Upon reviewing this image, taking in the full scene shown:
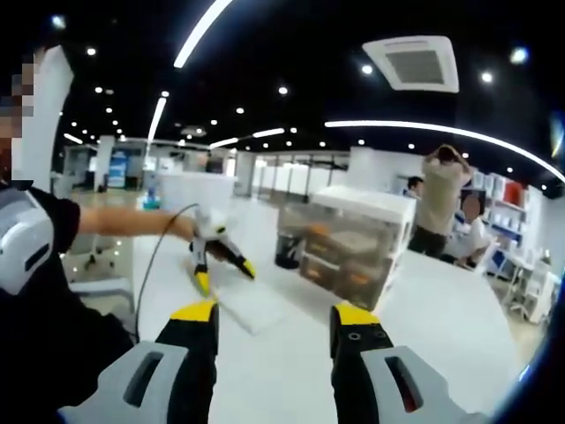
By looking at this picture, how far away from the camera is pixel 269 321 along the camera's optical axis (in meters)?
0.299

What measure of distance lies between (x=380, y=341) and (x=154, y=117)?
5.996 meters

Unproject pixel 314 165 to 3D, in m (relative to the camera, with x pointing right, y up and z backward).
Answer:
(1.077, 1.553, -5.261)

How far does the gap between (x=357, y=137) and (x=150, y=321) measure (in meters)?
5.354

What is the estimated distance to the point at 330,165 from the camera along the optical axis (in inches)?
200.60

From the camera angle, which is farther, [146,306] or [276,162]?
[276,162]

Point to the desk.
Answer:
(442,308)

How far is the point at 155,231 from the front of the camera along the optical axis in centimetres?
38.8

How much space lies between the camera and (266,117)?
13.499 feet

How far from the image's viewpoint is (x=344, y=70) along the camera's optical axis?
1.893 meters

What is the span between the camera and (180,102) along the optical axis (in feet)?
10.753

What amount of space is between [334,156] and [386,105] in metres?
2.626

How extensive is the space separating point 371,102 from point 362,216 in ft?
10.825

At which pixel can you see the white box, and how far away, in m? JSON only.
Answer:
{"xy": [252, 304], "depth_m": 0.341}

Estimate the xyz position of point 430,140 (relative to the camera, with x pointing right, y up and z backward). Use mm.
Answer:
(3601, 1838, -3030)

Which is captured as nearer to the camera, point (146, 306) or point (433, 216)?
point (146, 306)

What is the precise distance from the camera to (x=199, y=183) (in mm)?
787

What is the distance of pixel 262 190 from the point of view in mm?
5402

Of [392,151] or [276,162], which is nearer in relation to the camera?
[392,151]
